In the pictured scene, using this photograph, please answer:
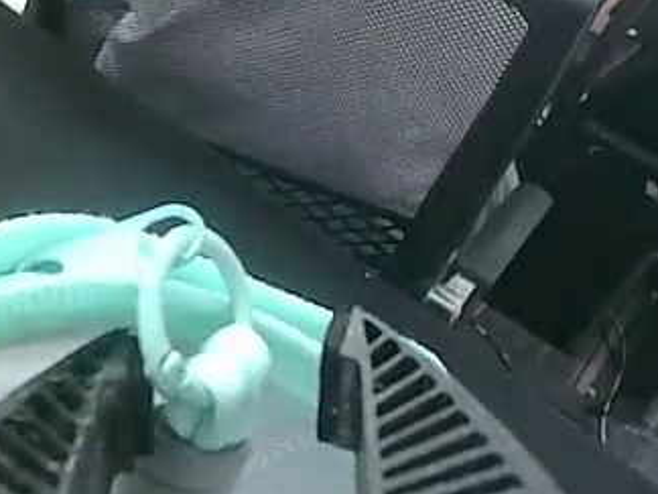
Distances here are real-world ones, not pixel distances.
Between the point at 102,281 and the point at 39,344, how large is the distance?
1.4cm

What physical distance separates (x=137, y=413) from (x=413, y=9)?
0.447 metres

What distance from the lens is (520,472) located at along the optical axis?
3.87 inches

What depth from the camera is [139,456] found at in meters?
0.126

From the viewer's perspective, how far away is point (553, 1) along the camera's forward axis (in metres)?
0.494

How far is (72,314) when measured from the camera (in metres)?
0.132

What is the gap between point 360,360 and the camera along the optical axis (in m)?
0.121

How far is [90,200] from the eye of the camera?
492mm

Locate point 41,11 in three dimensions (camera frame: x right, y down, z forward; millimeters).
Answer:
(-218, -180, 679)

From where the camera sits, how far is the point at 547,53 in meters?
0.513

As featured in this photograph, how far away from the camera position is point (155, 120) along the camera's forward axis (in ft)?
1.881

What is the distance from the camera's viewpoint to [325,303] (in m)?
0.502

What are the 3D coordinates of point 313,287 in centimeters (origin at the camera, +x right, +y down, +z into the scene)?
(-0.8, 2.2, 50.9)

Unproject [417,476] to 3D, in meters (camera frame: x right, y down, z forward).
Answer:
(0.009, 0.024, 0.098)
